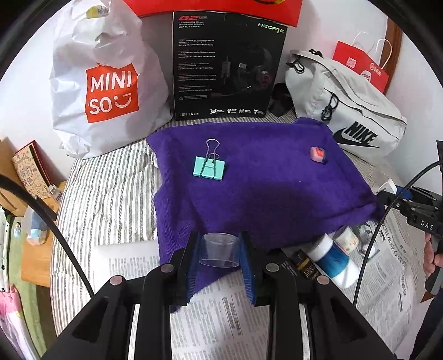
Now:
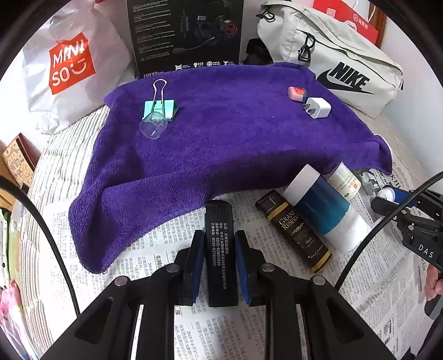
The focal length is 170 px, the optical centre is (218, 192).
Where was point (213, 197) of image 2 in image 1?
hidden
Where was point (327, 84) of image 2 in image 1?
[341, 140]
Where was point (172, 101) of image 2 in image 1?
[222, 162]
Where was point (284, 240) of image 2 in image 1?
hidden
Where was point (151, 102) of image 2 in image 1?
[203, 159]
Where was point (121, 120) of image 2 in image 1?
[176, 174]
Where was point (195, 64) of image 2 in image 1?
[229, 110]
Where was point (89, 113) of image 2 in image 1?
[124, 146]
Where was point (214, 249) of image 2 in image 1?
hidden
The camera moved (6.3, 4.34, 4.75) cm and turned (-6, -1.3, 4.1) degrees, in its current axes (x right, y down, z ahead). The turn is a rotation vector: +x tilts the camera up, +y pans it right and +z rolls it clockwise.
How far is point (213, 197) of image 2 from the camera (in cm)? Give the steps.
Same point in image 1: hidden, so can't triangulate
Depth by eye ~ 13.4 cm
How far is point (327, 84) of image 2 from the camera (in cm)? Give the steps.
Same point in image 1: (341, 140)
Lens distortion: too large to triangulate
Depth by eye ~ 23.8 cm
